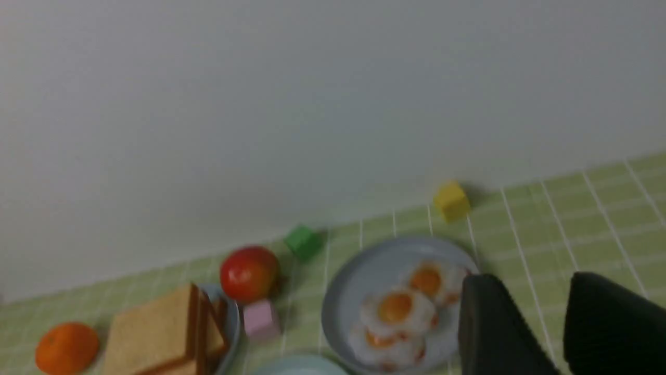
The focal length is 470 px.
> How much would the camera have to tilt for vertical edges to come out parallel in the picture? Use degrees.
38 deg.
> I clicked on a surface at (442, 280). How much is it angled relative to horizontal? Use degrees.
4 deg.
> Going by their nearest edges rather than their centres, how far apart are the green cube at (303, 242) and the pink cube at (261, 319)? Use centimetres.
6.9 centimetres.
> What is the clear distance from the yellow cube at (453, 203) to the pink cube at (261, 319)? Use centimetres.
20.5 centimetres.
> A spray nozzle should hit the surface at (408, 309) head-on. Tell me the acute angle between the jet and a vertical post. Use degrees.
2 deg.
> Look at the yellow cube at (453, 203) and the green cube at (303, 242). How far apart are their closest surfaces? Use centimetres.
14.0 centimetres.
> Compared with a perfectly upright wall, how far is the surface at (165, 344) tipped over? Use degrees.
87 deg.
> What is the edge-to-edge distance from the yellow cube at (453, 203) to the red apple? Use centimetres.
18.4 centimetres.
